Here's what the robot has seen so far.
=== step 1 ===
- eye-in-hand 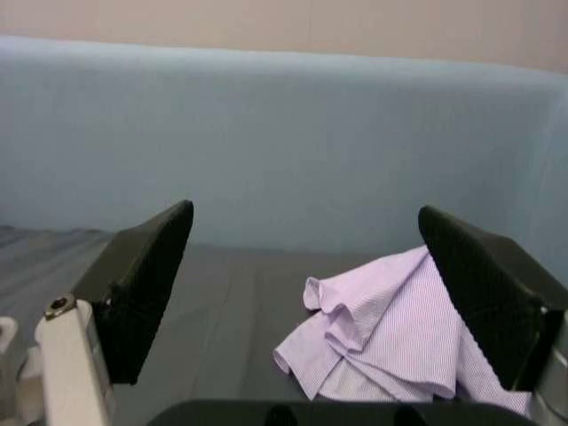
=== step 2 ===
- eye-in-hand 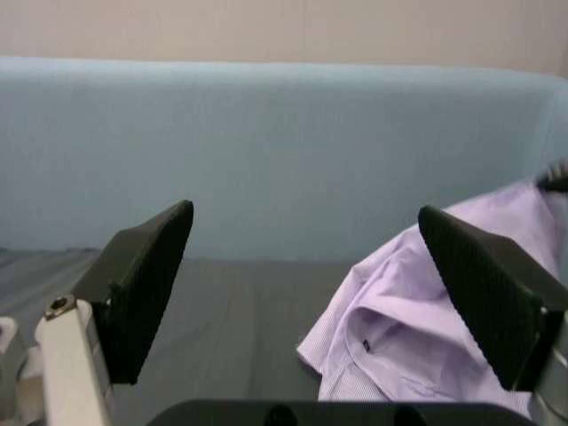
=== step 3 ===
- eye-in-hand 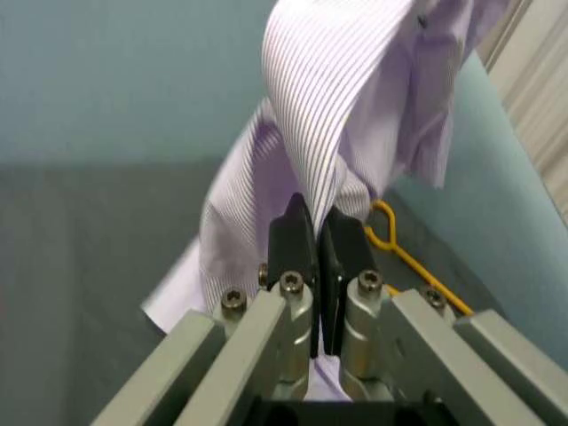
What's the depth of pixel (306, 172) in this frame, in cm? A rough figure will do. Approx. 13 cm.
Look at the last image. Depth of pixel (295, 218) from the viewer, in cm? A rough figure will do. Approx. 13 cm.
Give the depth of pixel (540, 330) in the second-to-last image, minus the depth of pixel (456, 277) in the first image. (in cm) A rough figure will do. -3 cm.
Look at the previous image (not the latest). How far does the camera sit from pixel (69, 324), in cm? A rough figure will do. Approx. 7 cm.
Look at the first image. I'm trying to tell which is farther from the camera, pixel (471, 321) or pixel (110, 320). Pixel (471, 321).
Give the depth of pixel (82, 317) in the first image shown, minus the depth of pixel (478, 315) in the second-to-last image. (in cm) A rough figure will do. -2 cm.
